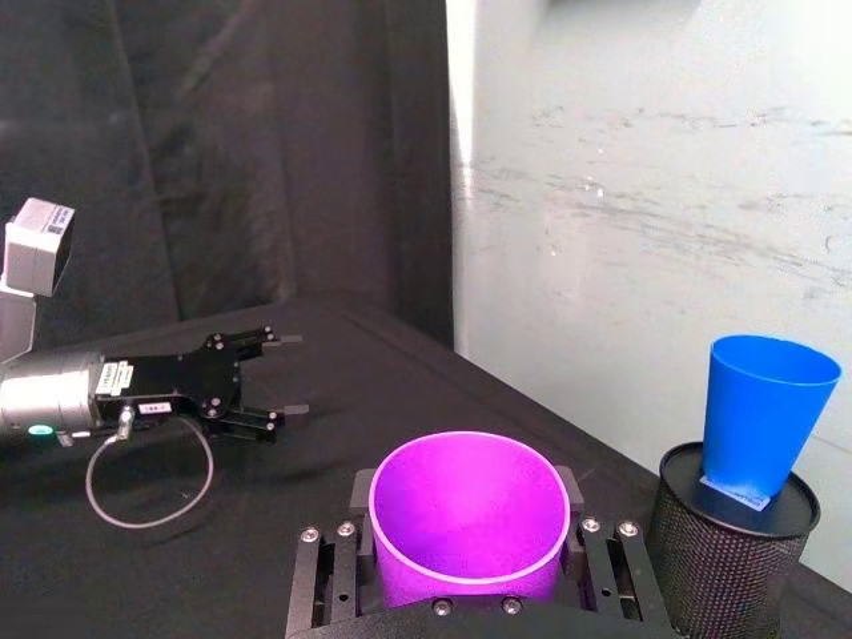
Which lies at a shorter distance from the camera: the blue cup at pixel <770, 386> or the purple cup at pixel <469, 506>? purple cup
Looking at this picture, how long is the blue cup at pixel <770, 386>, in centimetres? 9.7
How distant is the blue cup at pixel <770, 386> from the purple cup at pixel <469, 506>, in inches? 7.9
